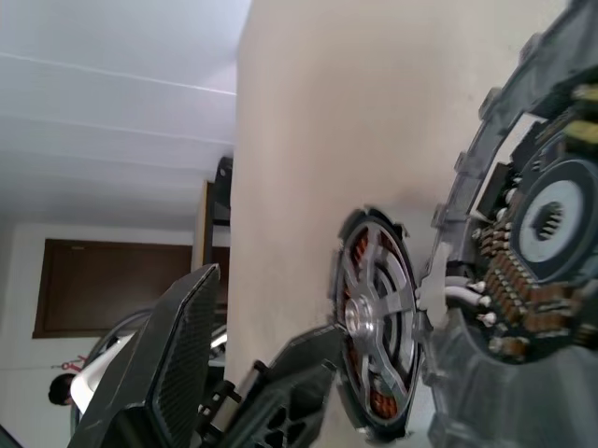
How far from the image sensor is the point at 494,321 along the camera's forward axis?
68 mm

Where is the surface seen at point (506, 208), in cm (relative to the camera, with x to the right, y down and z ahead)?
(4.3, -0.3, 7.4)

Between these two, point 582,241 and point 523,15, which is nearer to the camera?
point 582,241

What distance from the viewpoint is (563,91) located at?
69mm

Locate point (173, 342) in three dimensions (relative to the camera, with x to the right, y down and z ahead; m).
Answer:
(-0.023, 0.023, 0.070)

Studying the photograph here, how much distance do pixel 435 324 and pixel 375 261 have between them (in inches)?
2.20

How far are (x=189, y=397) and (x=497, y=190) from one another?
7.7 centimetres

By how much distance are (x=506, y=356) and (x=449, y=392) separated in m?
0.016

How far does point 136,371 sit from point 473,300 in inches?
2.58

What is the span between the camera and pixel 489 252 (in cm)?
7.4

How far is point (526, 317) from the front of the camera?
62 millimetres

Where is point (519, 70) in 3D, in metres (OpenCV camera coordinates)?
(0.049, -0.034, 0.080)

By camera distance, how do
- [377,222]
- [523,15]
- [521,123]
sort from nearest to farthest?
[521,123] < [523,15] < [377,222]

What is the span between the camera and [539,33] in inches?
3.49

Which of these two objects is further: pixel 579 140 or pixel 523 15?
pixel 523 15

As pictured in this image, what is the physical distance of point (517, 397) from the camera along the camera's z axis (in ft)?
0.183

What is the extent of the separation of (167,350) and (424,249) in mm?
87

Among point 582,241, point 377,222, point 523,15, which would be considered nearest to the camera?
point 582,241

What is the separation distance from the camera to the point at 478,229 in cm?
7.9

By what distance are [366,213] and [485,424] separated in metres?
0.096

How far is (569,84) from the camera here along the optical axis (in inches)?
2.69

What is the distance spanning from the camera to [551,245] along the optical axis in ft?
0.201
